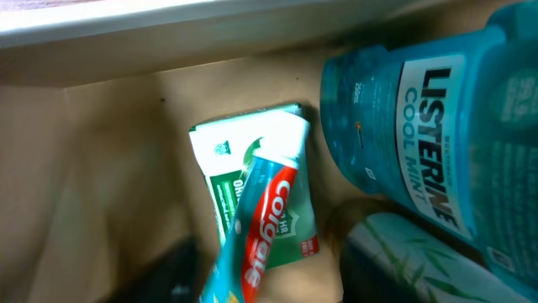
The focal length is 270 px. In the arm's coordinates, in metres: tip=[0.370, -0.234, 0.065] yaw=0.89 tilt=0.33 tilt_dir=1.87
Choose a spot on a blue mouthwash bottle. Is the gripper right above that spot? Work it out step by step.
Blue mouthwash bottle: pixel (389, 112)
Spot straight below the gripper: (257, 220)
Error right in the image ≈ 0.044 m
Error up in the image ≈ 0.047 m
Image right, in the arm's axes = (cos(yaw), sin(yaw)) = (cos(0.89), sin(0.89)) = (0.629, 0.777)
Image up, in the arm's axes = (-sin(yaw), cos(yaw)) = (-0.777, 0.629)
Move = error right · image right + error up · image up = 0.044 · (0.629, 0.777) + 0.047 · (-0.777, 0.629) = (-0.009, 0.064) m
Goal = tip + move = (0.370, -0.234) + (-0.009, 0.064) = (0.361, -0.170) m
Length of the move = √((-0.009)² + 0.064²) = 0.065 m
Lined up (within 0.02 m)? 0.065 ≥ 0.02, so no
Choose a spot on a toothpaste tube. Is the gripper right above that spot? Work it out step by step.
Toothpaste tube: pixel (232, 284)
Spot straight below the gripper: (257, 220)
Error right in the image ≈ -0.011 m
Error up in the image ≈ -0.026 m
Image right, in the arm's axes = (cos(yaw), sin(yaw)) = (cos(0.89), sin(0.89)) = (0.629, 0.777)
Image up, in the arm's axes = (-sin(yaw), cos(yaw)) = (-0.777, 0.629)
Move = error right · image right + error up · image up = -0.011 · (0.629, 0.777) + (-0.026) · (-0.777, 0.629) = (0.013, -0.025) m
Goal = tip + move = (0.370, -0.234) + (0.013, -0.025) = (0.383, -0.259) m
Length of the move = √(0.013² + (-0.025)²) = 0.028 m
Lined up (within 0.02 m)? 0.028 ≥ 0.02, so no
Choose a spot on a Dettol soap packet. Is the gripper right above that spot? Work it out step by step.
Dettol soap packet: pixel (227, 138)
Spot straight below the gripper: (257, 220)
Error right in the image ≈ -0.011 m
Error up in the image ≈ 0.032 m
Image right, in the arm's axes = (cos(yaw), sin(yaw)) = (cos(0.89), sin(0.89)) = (0.629, 0.777)
Image up, in the arm's axes = (-sin(yaw), cos(yaw)) = (-0.777, 0.629)
Move = error right · image right + error up · image up = -0.011 · (0.629, 0.777) + 0.032 · (-0.777, 0.629) = (-0.032, 0.012) m
Goal = tip + move = (0.370, -0.234) + (-0.032, 0.012) = (0.338, -0.222) m
Length of the move = √((-0.032)² + 0.012²) = 0.034 m
Lined up (within 0.02 m)? 0.034 ≥ 0.02, so no
